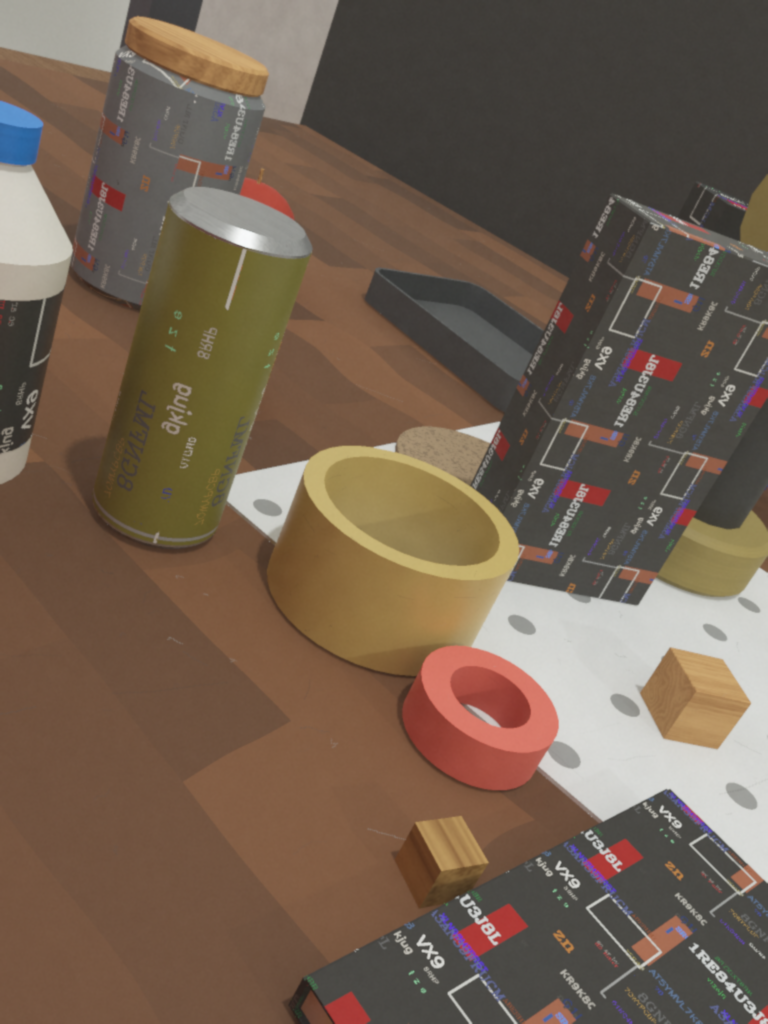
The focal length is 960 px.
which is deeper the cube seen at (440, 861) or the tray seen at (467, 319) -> the tray
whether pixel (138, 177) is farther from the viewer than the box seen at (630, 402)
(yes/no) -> yes
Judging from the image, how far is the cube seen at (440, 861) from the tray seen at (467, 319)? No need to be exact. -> 603 millimeters
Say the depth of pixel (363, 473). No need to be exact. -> 418 millimeters
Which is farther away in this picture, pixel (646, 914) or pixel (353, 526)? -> pixel (353, 526)
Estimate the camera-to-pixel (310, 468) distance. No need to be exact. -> 385 millimeters
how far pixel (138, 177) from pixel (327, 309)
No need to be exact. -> 205 millimeters
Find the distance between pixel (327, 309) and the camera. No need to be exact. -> 720 millimeters
